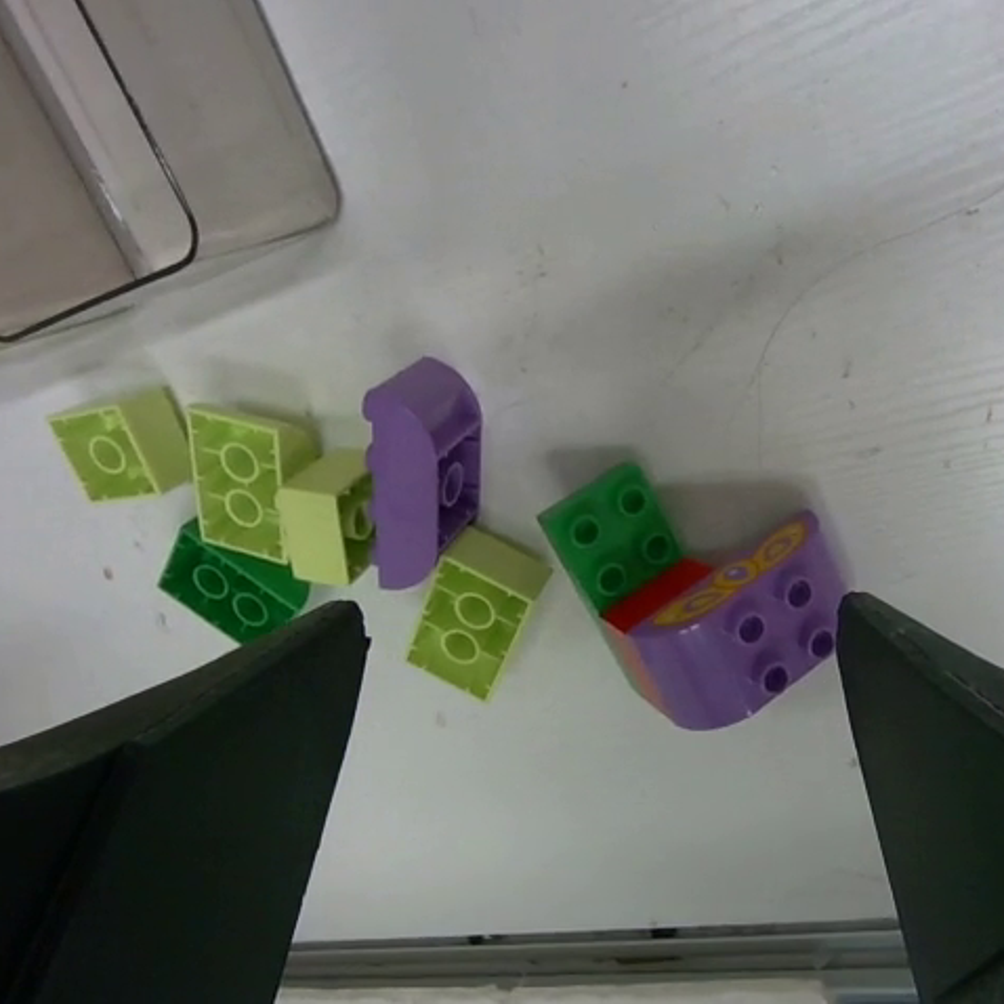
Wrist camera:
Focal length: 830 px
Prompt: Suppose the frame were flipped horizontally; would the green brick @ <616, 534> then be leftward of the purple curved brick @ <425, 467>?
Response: yes

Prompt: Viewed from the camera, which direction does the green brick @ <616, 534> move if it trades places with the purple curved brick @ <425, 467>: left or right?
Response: left

